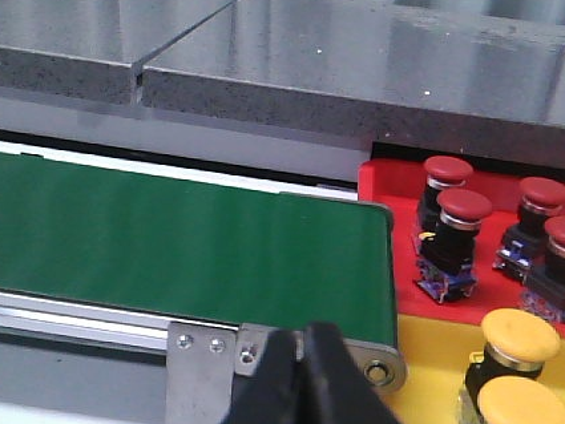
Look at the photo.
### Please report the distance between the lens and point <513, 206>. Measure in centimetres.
61 cm

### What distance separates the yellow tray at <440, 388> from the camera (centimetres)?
39 cm

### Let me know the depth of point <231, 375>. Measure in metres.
0.32 m

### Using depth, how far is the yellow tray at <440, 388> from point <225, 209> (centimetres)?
17 cm

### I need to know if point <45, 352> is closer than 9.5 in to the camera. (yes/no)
No

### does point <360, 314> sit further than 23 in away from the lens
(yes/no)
No

